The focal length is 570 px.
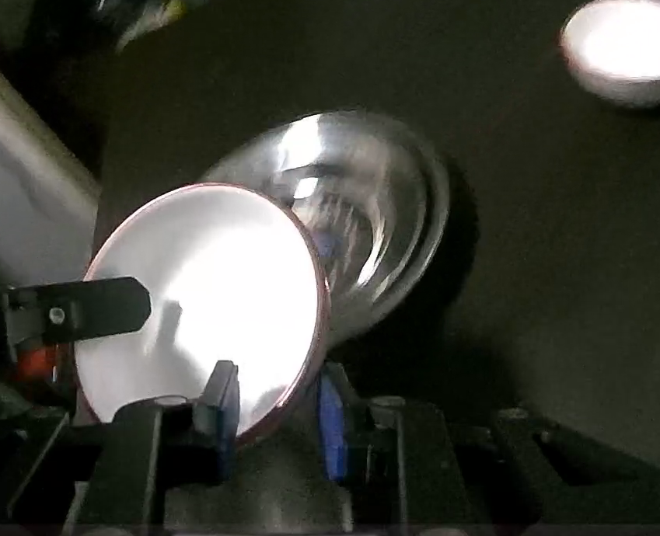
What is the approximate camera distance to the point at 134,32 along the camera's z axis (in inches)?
63.98

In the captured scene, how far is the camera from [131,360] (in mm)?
177

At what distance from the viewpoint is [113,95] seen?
0.564 m

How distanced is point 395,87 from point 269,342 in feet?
0.907

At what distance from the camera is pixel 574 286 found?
0.259 metres

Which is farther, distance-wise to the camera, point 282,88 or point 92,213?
point 92,213

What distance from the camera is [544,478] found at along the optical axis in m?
0.071

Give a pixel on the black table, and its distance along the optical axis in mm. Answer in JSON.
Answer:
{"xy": [618, 319], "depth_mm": 240}

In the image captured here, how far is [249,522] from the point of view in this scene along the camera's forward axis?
0.826 feet

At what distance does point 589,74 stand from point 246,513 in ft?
0.949

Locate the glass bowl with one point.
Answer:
[370,202]

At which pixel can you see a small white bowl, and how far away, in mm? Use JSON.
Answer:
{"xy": [629, 49], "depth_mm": 287}

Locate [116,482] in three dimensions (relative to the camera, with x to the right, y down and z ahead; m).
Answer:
(-0.027, 0.029, 0.068)

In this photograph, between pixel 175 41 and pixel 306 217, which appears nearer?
pixel 306 217

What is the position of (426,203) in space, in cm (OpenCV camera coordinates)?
(4.8, -3.1, 28.3)

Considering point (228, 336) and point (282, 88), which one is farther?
point (282, 88)

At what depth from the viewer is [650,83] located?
0.261 meters

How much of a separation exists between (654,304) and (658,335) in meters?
0.015

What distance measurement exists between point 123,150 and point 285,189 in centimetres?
21.6

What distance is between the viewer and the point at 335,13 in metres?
0.484
